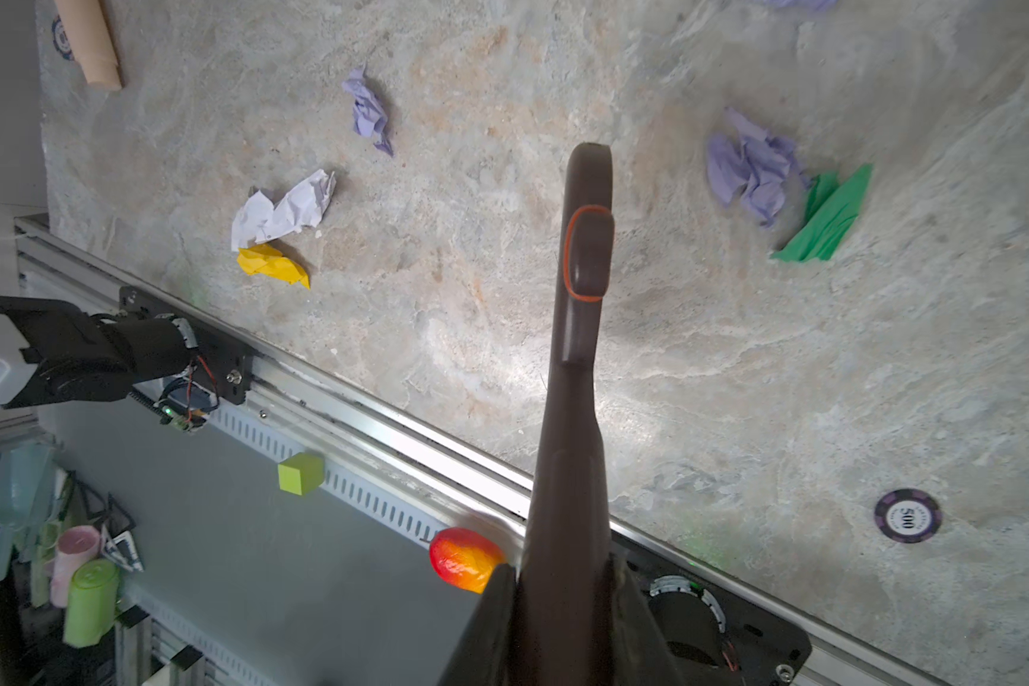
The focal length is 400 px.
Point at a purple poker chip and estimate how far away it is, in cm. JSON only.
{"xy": [908, 514], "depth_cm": 29.2}
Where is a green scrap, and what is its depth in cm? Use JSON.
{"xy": [832, 200], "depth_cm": 24.7}
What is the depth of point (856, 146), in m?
0.260
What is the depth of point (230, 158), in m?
0.408
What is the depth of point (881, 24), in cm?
24.5
